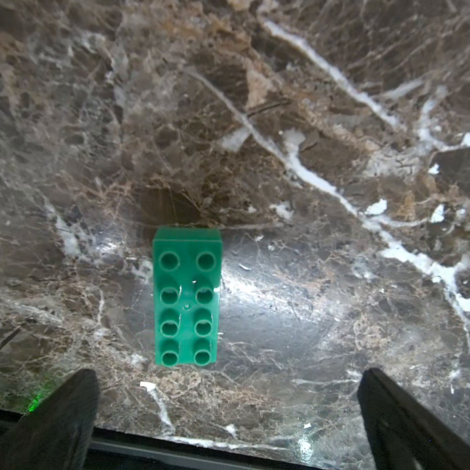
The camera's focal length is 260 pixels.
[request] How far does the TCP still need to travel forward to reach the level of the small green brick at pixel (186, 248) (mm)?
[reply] 38 mm
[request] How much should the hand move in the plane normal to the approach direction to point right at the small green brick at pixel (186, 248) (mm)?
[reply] 17 mm to the left and 31 mm up
